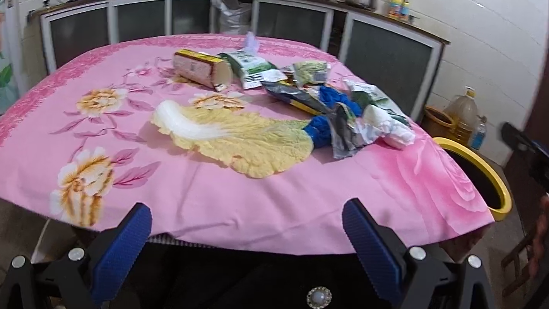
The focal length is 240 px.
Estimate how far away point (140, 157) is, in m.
0.232
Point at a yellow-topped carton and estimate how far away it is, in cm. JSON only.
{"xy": [204, 67], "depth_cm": 38.6}
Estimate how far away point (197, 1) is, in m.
1.724
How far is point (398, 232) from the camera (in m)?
0.191
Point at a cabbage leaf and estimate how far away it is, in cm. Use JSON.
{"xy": [247, 141], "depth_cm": 26.6}
